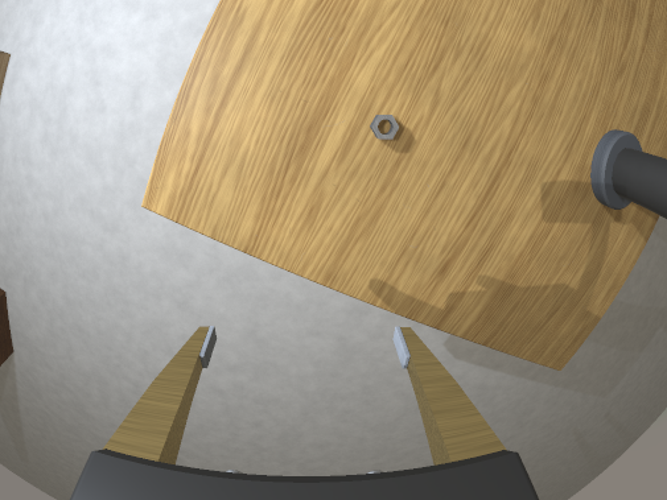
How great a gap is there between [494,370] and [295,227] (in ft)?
4.39

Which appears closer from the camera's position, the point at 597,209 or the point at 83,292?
the point at 597,209

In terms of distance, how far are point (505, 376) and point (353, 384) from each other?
2.300ft

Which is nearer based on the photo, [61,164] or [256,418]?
[61,164]

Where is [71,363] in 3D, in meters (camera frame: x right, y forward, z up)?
(-1.171, 1.127, -0.545)

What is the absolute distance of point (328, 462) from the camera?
4.800 feet

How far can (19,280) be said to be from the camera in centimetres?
94.2

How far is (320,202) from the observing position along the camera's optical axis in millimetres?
279

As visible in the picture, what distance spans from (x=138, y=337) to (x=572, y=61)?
138.0 centimetres

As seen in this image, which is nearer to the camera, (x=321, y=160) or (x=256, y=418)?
(x=321, y=160)

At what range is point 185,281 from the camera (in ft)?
3.23

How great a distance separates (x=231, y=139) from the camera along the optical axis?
0.823ft

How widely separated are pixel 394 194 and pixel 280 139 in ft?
0.35

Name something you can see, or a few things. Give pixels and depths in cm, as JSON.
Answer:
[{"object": "nut", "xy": [390, 132], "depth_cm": 25.1}]

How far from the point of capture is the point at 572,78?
9.58 inches

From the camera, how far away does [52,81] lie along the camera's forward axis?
67.3 centimetres

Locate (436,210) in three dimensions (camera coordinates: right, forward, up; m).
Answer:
(0.093, 0.290, 0.035)

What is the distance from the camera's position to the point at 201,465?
1456 millimetres
